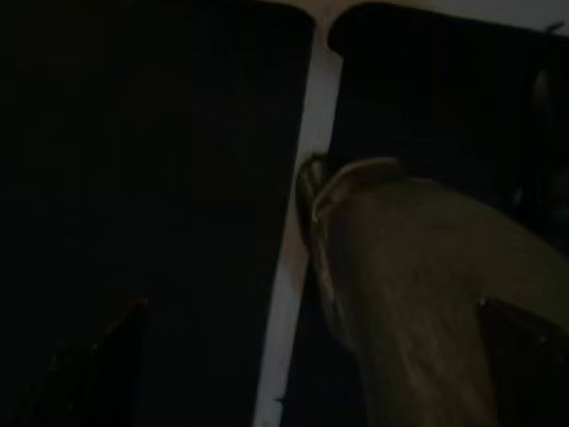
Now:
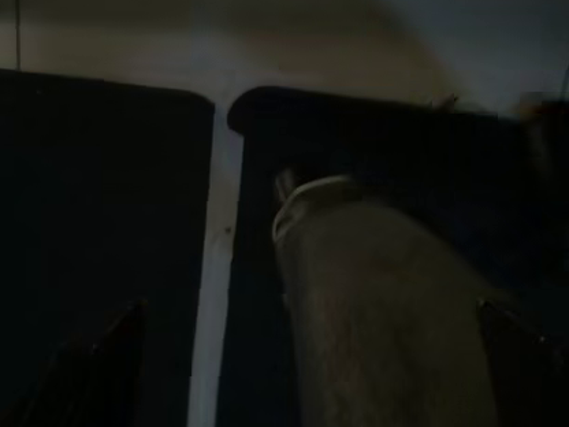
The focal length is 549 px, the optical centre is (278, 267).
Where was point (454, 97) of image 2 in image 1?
[561, 23]
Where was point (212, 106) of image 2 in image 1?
[313, 22]
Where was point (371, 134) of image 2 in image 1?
[476, 60]
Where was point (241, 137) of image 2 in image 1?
[340, 59]
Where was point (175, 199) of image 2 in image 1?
[267, 124]
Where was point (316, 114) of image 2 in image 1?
[421, 35]
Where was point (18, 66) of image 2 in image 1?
out of view
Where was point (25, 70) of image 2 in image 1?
out of view
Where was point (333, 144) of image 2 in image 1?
[436, 69]
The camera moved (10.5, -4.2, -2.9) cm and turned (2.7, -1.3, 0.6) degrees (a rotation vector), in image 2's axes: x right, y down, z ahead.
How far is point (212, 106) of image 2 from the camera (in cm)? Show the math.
Match in image 1: (313, 22)
Lens distortion: small
With the camera's turn undone = (313, 22) rotated by (-2.7, 1.3, -0.6) degrees = (322, 52)
Disparity in x = 322 - 212 = 110 px
Pixels from centre = 322 - 278 = 44 px
Depth = (focal length * move right - pixels from centre * move ahead) / disparity = (549 * 10.5 - 44 * (-2.9)) / 110 = (5764.5 - (-127.6)) / 110 = 5892.1 / 110 = 53.6 cm
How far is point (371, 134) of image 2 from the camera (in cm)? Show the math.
Match in image 1: (476, 60)
Lens distortion: small
With the camera's turn undone = (476, 60) rotated by (-2.7, 1.3, -0.6) degrees = (485, 85)
Disparity in x = 485 - 371 = 114 px
Pixels from centre = 485 - 278 = 207 px
Depth = (focal length * move right - pixels from centre * move ahead) / disparity = (549 * 10.5 - 207 * (-2.9)) / 114 = (5764.5 - (-600.3)) / 114 = 6364.8 / 114 = 55.8 cm
